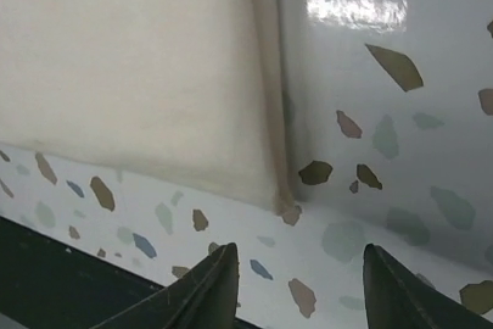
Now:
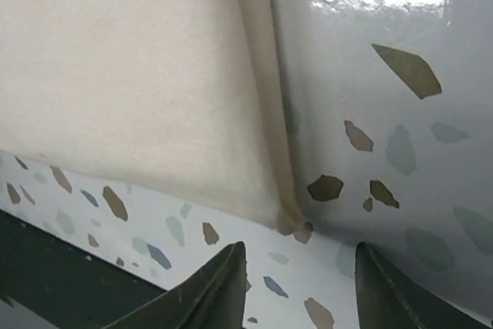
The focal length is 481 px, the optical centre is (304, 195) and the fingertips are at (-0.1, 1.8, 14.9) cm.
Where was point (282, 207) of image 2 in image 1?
[278, 188]
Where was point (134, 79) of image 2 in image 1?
[150, 70]
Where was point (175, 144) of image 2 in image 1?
[183, 129]
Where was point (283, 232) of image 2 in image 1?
[276, 212]
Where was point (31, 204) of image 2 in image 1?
[8, 197]
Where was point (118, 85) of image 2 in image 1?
[133, 76]
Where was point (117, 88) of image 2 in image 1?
[131, 78]
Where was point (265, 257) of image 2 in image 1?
[254, 241]
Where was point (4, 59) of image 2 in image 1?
[13, 50]
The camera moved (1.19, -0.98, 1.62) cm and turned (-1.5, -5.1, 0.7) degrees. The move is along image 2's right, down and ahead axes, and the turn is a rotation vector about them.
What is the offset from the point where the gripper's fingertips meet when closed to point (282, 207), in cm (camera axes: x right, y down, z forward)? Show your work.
Same point in image 1: (278, 188)
Lens distortion: small
Without the rotation = (278, 188) rotated by (1.5, 5.1, -0.7) degrees = (321, 175)
Parallax in x = 321 − 282 = 39 px
Pixels from centre = 321 − 304 = 17 px
Depth = (focal length × move right − pixels from centre × move ahead) / parallax = (481 × 1.19 − 17 × 1.62) / 39 = (572.39 − 27.54) / 39 = 544.85 / 39 = 14.0 cm
Right of the camera = (x − centre x) × depth / focal length = (282 − 304) × 14.0 / 481 = -0.6 cm
Down from the camera = (y − centre y) × depth / focal length = (207 − 195) × 14.0 / 481 = 0.3 cm
Offset = (right, down, depth) − fingertips = (-0.6, 0.3, 14.0) − (-0.1, 1.8, 14.9) = (-0.5, -1.5, -0.9) cm
Would the fingertips close on that exact spot? maybe
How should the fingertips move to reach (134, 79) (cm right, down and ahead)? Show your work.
Same point in image 1: (150, 70)
Lens distortion: small
Without the rotation = (150, 70) rotated by (1.5, 5.1, -0.7) degrees = (194, 61)
Parallax in x = 194 − 134 = 60 px
Pixels from centre = 194 − 304 = -110 px
Depth = (focal length × move right − pixels from centre × move ahead) / parallax = (481 × 1.19 − (-110) × 1.62) / 60 = (572.39 − (-178.2)) / 60 = 750.59 / 60 = 12.5 cm
Right of the camera = (x − centre x) × depth / focal length = (134 − 304) × 12.5 / 481 = -4.4 cm
Down from the camera = (y − centre y) × depth / focal length = (79 − 195) × 12.5 / 481 = -3.0 cm
Offset = (right, down, depth) − fingertips = (-4.4, -3.0, 12.5) − (-0.1, 1.8, 14.9) = (-4.3, -4.8, -2.4) cm
Would the fingertips close on that exact spot? no
